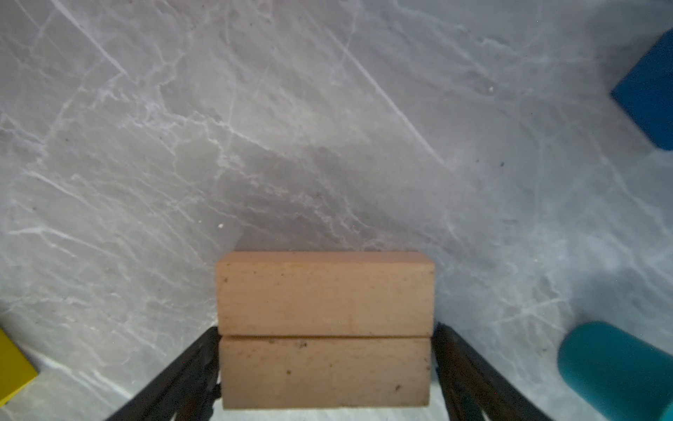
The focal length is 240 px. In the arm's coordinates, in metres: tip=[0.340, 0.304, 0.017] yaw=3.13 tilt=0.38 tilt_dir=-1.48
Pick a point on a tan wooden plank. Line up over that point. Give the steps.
Tan wooden plank: pixel (291, 372)
Where the gripper would land: (326, 339)
Error right in the picture ≈ -0.012 m
Error up in the picture ≈ -0.004 m
Picture right, in the arm's axes = (cos(yaw), sin(yaw)) = (cos(3.13), sin(3.13)) = (-1.000, 0.012)
Picture up, in the arm's axes = (-sin(yaw), cos(yaw)) = (-0.012, -1.000)
Move = error right × picture right + error up × picture up = -0.012 × (-1.000, 0.012) + (-0.004) × (-0.012, -1.000) = (0.012, 0.004) m
Goal = tip + move = (0.340, 0.304) + (0.012, 0.004) = (0.352, 0.308) m
Length of the move = √(0.012² + 0.004²) = 0.013 m
Lined up before moving (within 0.02 m)? 0.013 < 0.02, so yes
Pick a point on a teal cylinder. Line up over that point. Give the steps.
Teal cylinder: pixel (604, 367)
Where the gripper would land: (326, 339)
Error right in the picture ≈ 0.099 m
Error up in the picture ≈ -0.003 m
Picture right, in the arm's axes = (cos(yaw), sin(yaw)) = (cos(3.13), sin(3.13)) = (-1.000, 0.012)
Picture up, in the arm's axes = (-sin(yaw), cos(yaw)) = (-0.012, -1.000)
Move = error right × picture right + error up × picture up = 0.099 × (-1.000, 0.012) + (-0.003) × (-0.012, -1.000) = (-0.099, 0.004) m
Goal = tip + move = (0.340, 0.304) + (-0.099, 0.004) = (0.241, 0.308) m
Length of the move = √((-0.099)² + 0.004²) = 0.099 m
Lined up before moving (within 0.02 m)? 0.099 ≥ 0.02, so no
